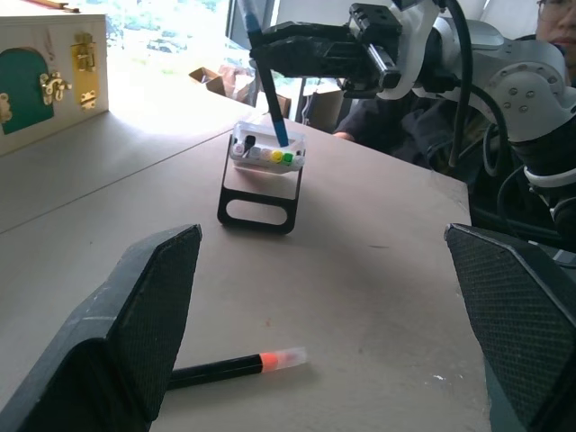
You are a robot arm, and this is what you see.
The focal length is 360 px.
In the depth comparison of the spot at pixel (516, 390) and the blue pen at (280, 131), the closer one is the spot at pixel (516, 390).
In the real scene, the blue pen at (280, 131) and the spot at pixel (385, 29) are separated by 112 mm, point to point.
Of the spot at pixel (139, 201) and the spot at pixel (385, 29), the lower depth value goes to the spot at pixel (385, 29).
